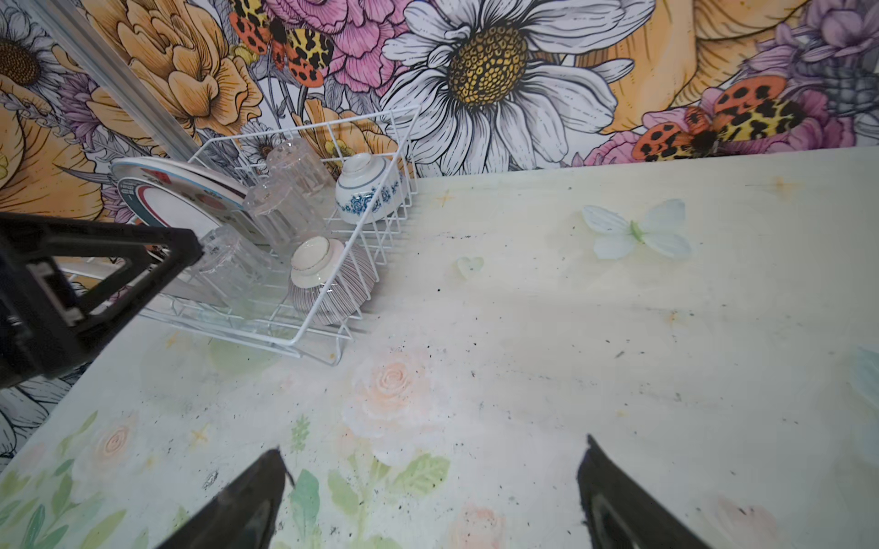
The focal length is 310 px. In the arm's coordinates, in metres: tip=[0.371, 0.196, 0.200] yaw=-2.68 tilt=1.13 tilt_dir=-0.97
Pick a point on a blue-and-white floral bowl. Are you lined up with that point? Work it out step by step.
Blue-and-white floral bowl: pixel (364, 168)
Spot straight below the gripper: (499, 507)
Offset right in the image ≈ -0.122 m
Offset up in the image ≈ 0.363 m
Image right, in the arm's axes = (cos(yaw), sin(yaw)) = (cos(-2.68), sin(-2.68)) = (-0.895, -0.445)
Image up, in the arm's axes = (-sin(yaw), cos(yaw)) = (0.445, -0.895)
Move = offset right * image right + offset up * image up = -0.122 * (-0.895, -0.445) + 0.363 * (0.445, -0.895) = (0.271, -0.271) m
Target = tip + move = (0.371, 0.196) + (0.271, -0.271) = (0.642, -0.075) m
Distance to move = sqrt(0.271^2 + (-0.271)^2) = 0.383 m
Lined up (within 0.02 m)? 0.383 >= 0.02, so no
